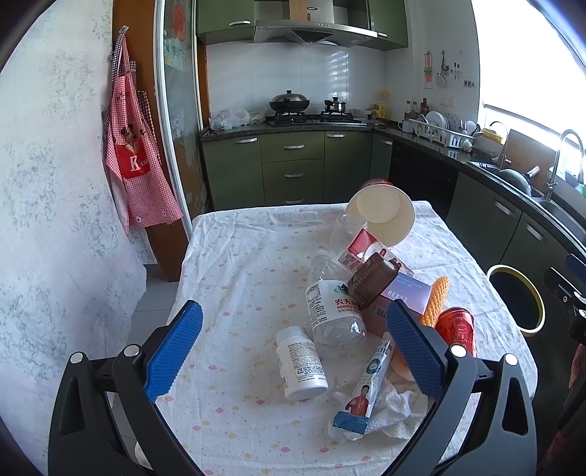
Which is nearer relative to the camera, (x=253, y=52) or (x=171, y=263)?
(x=171, y=263)

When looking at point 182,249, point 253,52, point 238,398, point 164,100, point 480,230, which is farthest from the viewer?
point 253,52

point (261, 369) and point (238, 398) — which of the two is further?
point (261, 369)

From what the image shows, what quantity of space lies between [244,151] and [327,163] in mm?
616

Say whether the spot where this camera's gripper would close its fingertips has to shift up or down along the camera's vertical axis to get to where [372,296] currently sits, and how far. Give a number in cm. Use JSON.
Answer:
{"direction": "down", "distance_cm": 2.8}

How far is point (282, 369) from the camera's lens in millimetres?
213

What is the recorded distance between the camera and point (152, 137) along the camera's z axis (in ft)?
2.50

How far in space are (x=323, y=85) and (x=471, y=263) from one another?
197.3 centimetres

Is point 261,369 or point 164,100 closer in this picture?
point 261,369

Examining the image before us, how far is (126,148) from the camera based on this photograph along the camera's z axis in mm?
725

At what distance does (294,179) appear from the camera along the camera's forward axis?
1.63m

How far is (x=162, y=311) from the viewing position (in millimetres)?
1096

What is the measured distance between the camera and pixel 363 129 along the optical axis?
148.5 cm

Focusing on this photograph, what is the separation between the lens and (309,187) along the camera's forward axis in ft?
5.54

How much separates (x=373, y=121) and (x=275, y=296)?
1.88m

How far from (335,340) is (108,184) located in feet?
3.54

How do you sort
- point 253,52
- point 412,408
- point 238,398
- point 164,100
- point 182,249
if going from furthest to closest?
point 253,52 → point 182,249 → point 164,100 → point 238,398 → point 412,408

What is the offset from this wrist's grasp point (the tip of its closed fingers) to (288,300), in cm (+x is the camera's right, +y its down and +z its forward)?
(-0.3, 5.5, 20.6)

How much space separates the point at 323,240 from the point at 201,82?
179.5cm

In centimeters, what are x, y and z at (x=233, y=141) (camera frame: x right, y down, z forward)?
(-38.7, -68.4, 139.4)

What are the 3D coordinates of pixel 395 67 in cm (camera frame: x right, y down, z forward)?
(99.3, -164.6, 148.5)

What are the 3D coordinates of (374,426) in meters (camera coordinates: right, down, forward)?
(0.082, 0.183, 0.155)

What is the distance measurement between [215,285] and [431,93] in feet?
6.70

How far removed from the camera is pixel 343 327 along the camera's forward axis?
235 millimetres

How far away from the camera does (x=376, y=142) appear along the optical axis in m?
1.49

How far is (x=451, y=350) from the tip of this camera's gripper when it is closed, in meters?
0.09

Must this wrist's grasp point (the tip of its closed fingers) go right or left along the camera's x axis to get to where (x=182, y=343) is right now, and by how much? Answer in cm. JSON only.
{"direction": "left", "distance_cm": 4.7}
